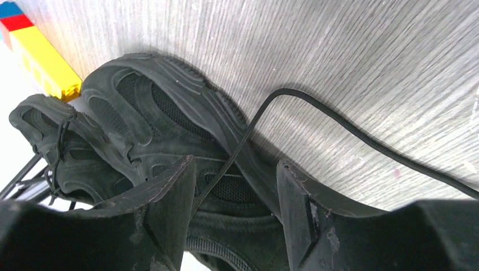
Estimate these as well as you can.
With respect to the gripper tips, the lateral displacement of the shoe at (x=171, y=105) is 2.0 in left.
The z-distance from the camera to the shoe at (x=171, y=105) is 7.5 in.
